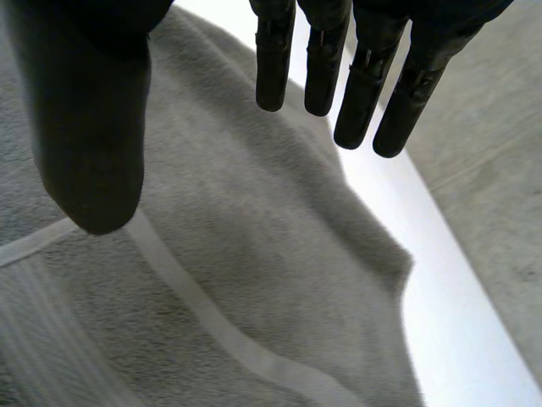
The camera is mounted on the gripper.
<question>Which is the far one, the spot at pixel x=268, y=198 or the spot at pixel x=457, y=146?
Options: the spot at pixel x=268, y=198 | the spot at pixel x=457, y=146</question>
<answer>the spot at pixel x=457, y=146</answer>
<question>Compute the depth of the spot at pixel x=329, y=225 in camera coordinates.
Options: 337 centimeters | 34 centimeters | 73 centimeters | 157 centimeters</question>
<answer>34 centimeters</answer>
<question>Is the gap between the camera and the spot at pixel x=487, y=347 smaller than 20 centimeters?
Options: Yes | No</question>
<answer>No</answer>
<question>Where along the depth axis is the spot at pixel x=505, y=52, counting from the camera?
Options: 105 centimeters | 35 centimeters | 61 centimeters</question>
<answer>61 centimeters</answer>
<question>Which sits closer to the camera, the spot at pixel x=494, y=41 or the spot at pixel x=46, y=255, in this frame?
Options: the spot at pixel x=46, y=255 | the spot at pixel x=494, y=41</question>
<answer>the spot at pixel x=46, y=255</answer>
